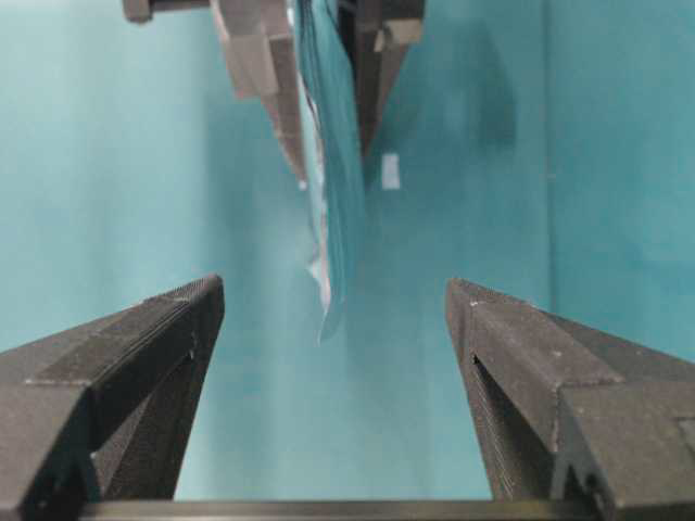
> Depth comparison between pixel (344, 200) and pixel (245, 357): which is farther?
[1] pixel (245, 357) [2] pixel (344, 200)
1
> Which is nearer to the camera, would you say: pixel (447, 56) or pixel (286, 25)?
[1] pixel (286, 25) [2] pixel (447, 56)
1
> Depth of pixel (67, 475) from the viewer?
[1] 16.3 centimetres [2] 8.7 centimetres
2
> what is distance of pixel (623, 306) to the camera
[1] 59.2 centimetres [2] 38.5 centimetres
2
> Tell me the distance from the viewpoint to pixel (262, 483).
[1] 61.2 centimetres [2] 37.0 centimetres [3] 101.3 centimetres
2
